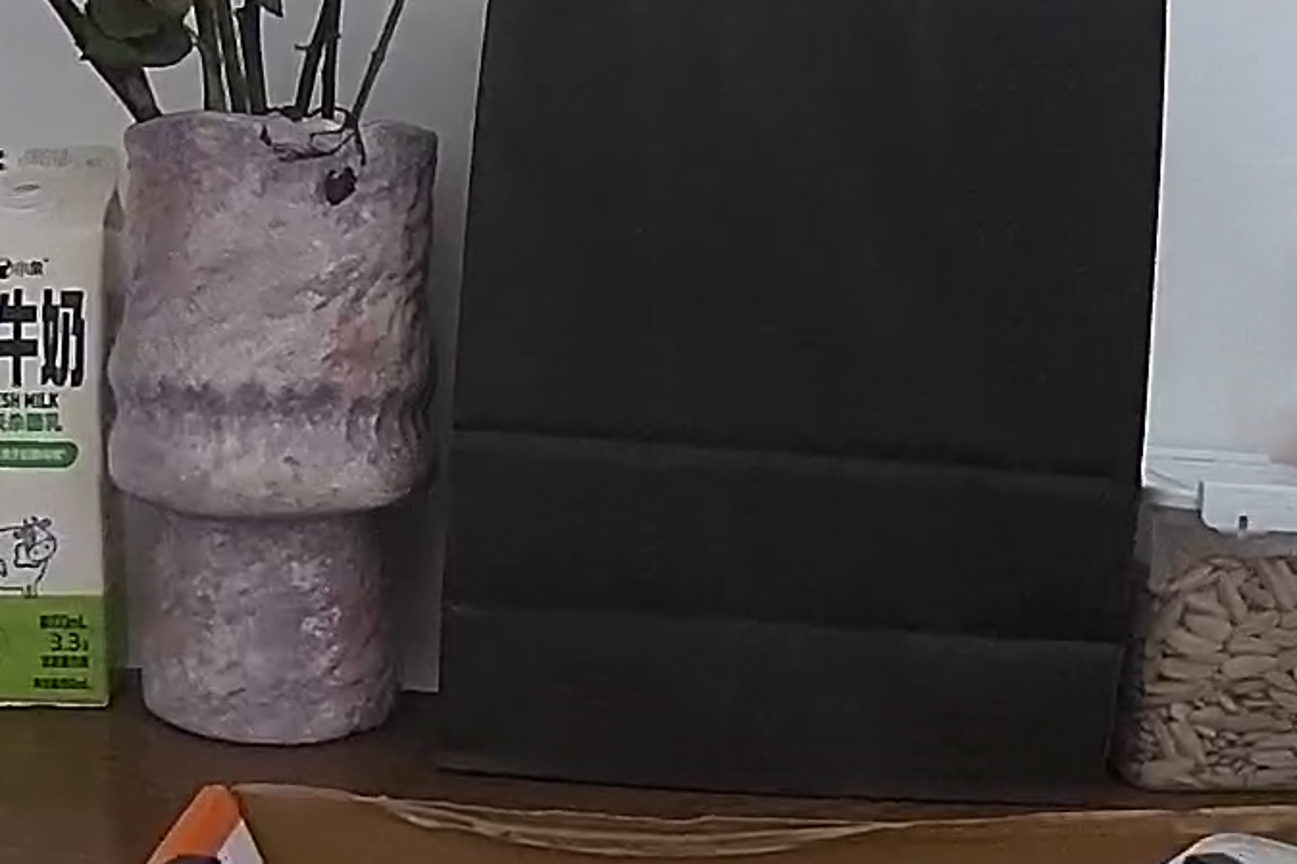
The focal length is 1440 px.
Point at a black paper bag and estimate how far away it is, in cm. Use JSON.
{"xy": [807, 297], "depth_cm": 50.7}
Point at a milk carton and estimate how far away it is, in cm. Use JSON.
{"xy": [25, 235], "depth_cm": 52.0}
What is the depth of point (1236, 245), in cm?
60.6
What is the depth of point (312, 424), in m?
0.510
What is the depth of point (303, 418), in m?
0.508
